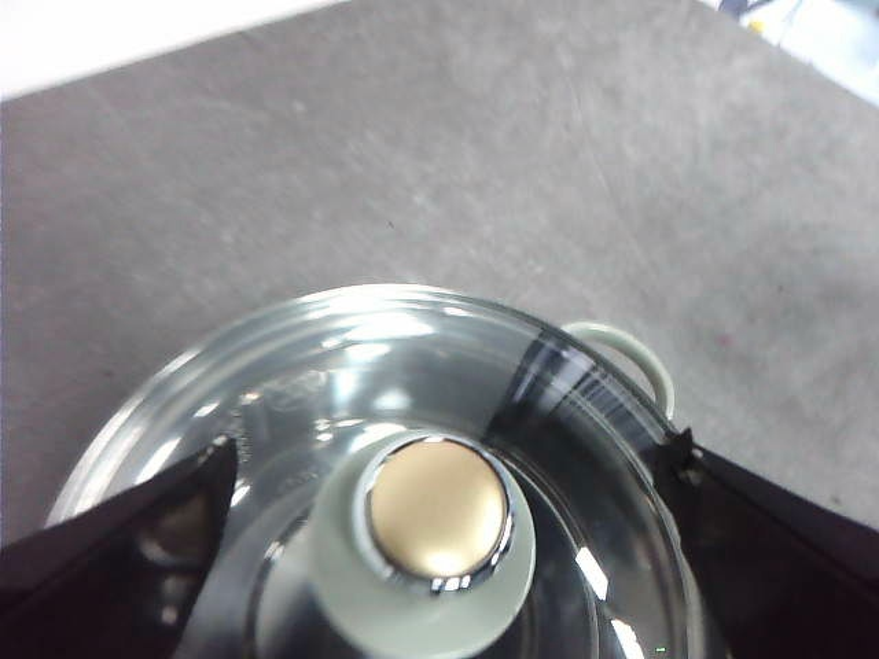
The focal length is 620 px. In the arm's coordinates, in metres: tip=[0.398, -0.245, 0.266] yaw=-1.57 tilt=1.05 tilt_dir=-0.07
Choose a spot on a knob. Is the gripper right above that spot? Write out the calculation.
Knob: pixel (437, 515)
Going straight down, the gripper lands at: (424, 553)
Offset right in the picture ≈ 0.004 m
Offset up in the picture ≈ 0.011 m
Picture right, in the arm's axes = (cos(yaw), sin(yaw)) = (cos(-1.57), sin(-1.57)) = (0.001, -1.000)
Picture up, in the arm's axes = (-sin(yaw), cos(yaw)) = (1.000, 0.001)
Move = offset right × picture right + offset up × picture up = 0.004 × (0.001, -1.000) + 0.011 × (1.000, 0.001) = (0.011, -0.004) m
Target = tip + move = (0.398, -0.245) + (0.011, -0.004) = (0.409, -0.249) m
Distance to move = √(0.011² + (-0.004)²) = 0.012 m
Lined up (within 0.02 m)? 0.012 < 0.02, so yes
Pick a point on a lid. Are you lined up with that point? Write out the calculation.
Lid: pixel (359, 357)
Going straight down, the gripper lands at: (424, 553)
Offset right in the picture ≈ -0.028 m
Offset up in the picture ≈ 0.117 m
Picture right, in the arm's axes = (cos(yaw), sin(yaw)) = (cos(-1.57), sin(-1.57)) = (0.001, -1.000)
Picture up, in the arm's axes = (-sin(yaw), cos(yaw)) = (1.000, 0.001)
Move = offset right × picture right + offset up × picture up = -0.028 × (0.001, -1.000) + 0.117 × (1.000, 0.001) = (0.117, 0.028) m
Target = tip + move = (0.398, -0.245) + (0.117, 0.028) = (0.515, -0.217) m
Distance to move = √(0.117² + 0.028²) = 0.120 m
Lined up (within 0.02 m)? 0.120 ≥ 0.02, so no
